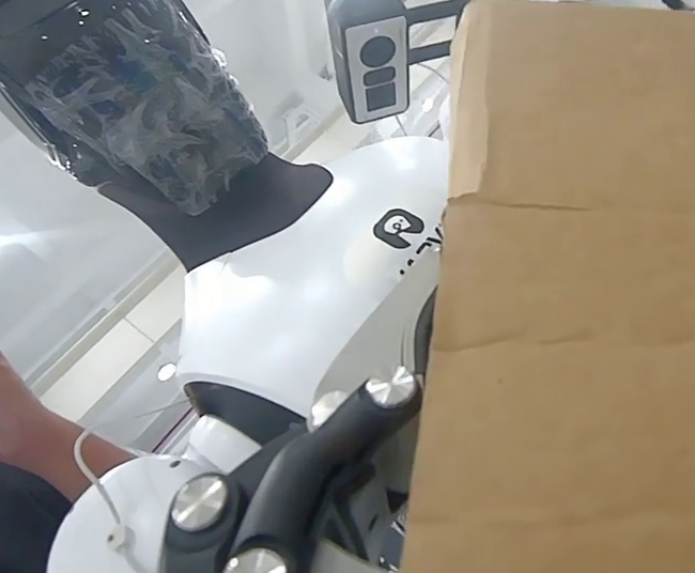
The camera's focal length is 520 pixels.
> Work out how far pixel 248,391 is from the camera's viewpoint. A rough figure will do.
about 37 centimetres
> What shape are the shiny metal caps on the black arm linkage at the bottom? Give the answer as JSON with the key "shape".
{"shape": "round"}
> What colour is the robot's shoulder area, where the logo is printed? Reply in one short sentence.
The shoulder area is white.
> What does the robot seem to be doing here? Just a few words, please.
Handling a cardboard box
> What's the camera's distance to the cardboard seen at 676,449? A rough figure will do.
about 6 centimetres
